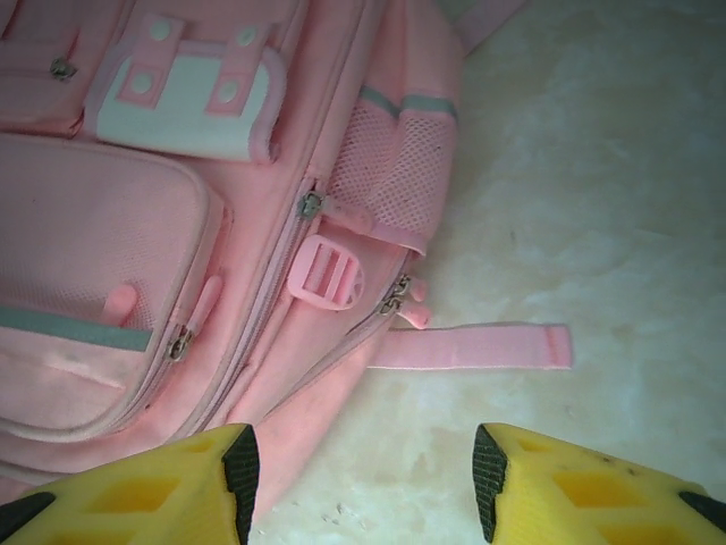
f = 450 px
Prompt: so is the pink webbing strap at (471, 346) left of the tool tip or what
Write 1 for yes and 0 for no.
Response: 0

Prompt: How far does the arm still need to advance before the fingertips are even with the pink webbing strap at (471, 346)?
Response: about 17.1 cm

